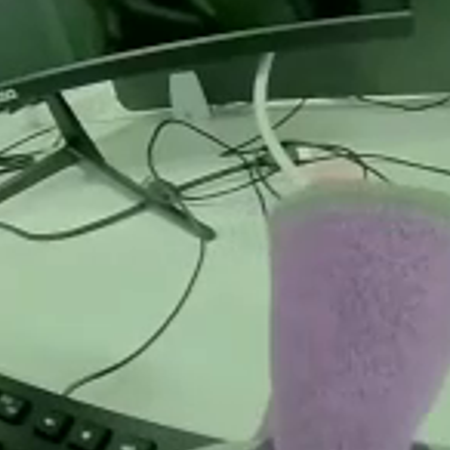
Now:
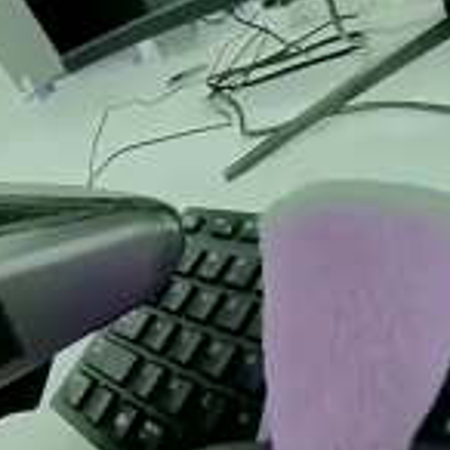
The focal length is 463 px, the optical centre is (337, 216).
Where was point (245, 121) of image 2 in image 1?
out of view
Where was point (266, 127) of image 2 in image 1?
out of view
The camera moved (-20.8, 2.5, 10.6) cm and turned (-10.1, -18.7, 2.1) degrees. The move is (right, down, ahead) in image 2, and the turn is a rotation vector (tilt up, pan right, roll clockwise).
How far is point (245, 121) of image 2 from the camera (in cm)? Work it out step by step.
Match in image 1: out of view, so can't triangulate
Depth ≈ 40.3 cm
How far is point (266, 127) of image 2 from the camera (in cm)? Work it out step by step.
Match in image 1: out of view, so can't triangulate
Depth ≈ 37.3 cm
